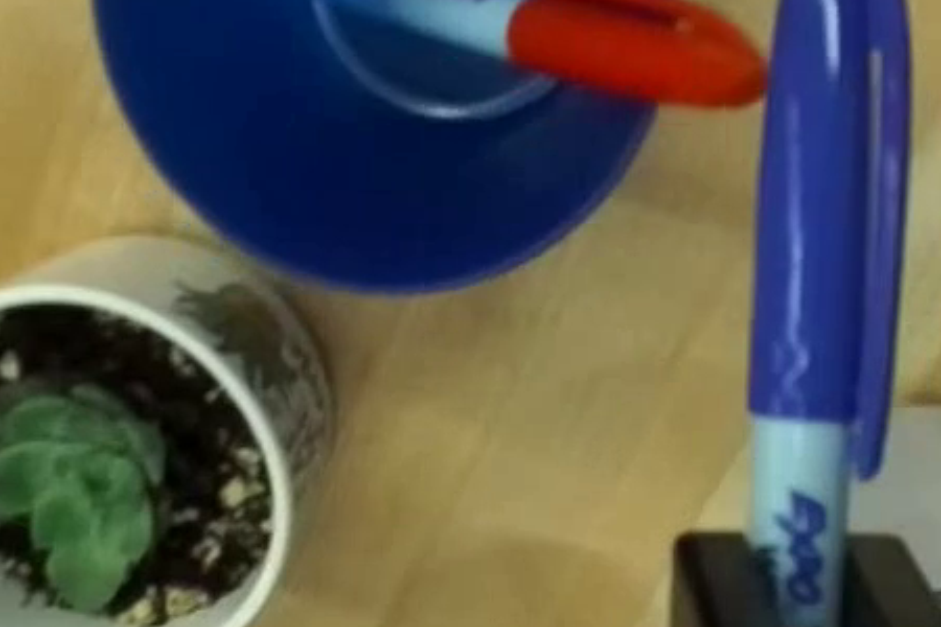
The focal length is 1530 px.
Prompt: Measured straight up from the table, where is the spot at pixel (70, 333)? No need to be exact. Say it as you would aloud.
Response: Forty millimetres.

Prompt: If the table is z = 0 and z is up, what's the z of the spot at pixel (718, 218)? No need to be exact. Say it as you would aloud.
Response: Zero millimetres.

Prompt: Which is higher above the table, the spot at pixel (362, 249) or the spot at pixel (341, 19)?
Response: The spot at pixel (362, 249).

